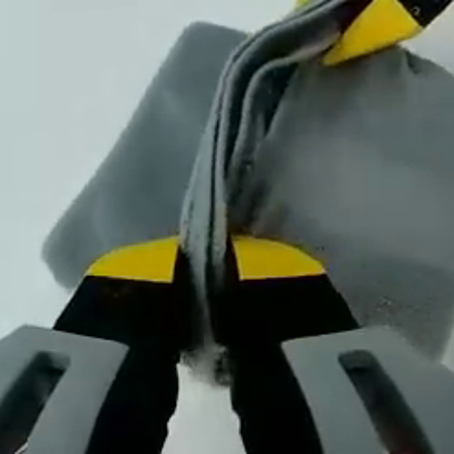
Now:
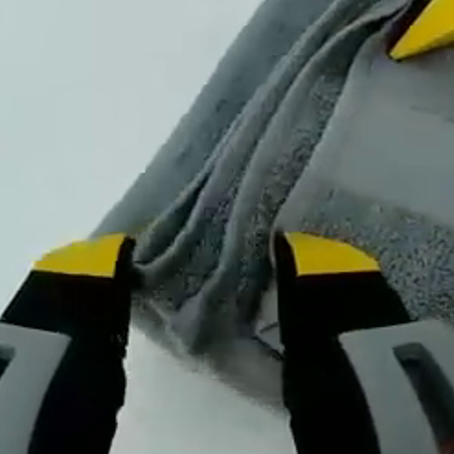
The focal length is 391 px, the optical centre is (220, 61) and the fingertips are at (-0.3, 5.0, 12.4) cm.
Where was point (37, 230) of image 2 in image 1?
[10, 245]
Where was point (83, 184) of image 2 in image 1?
[42, 202]
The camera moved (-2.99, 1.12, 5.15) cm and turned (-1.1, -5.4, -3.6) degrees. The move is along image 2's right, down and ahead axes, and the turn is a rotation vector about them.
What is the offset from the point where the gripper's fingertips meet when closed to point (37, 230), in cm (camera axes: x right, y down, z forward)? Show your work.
Same point in image 1: (10, 245)
Lens distortion: too large to triangulate
Depth ≈ 15.2 cm
Right of the camera ≈ -8.3 cm
Down from the camera ≈ 7.7 cm
From the fingertips = (right, down, depth) - fingertips = (-8.3, 7.7, 15.2) - (-0.3, 5.0, 12.4) = (-8.0, 2.7, 2.8) cm
Would closing now pinch that exact spot? no
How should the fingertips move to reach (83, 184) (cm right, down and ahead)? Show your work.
Same point in image 1: (42, 202)
Lens distortion: too large to triangulate
Depth ≈ 16.6 cm
Right of the camera ≈ -6.3 cm
Down from the camera ≈ 5.7 cm
From the fingertips = (right, down, depth) - fingertips = (-6.3, 5.7, 16.6) - (-0.3, 5.0, 12.4) = (-6.0, 0.7, 4.2) cm
Would closing now pinch that exact spot? no
